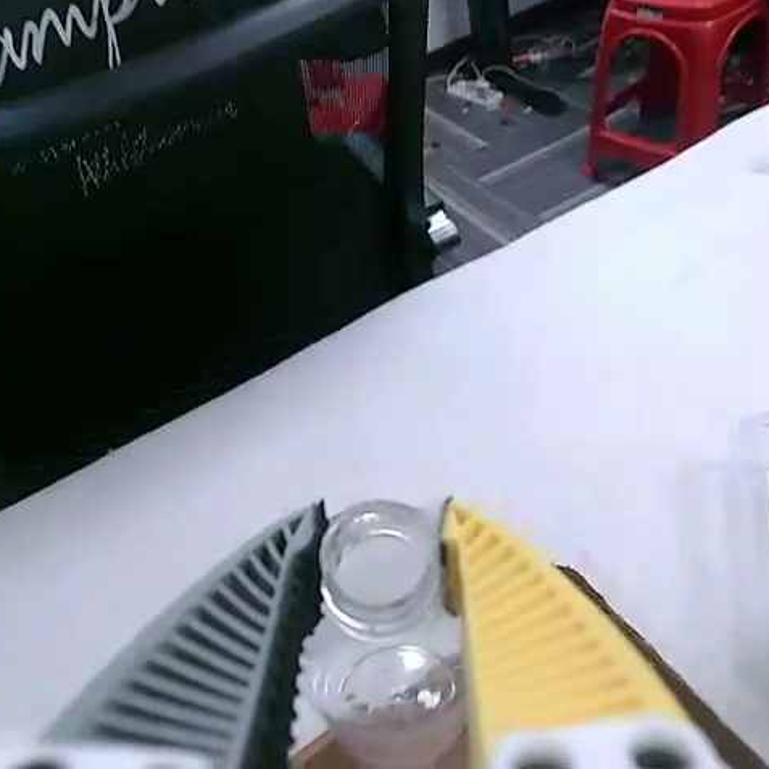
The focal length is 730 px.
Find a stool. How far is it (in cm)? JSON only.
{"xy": [690, 31], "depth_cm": 121.8}
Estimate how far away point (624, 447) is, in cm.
36.2
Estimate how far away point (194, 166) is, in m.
0.469
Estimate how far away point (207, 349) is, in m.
0.595
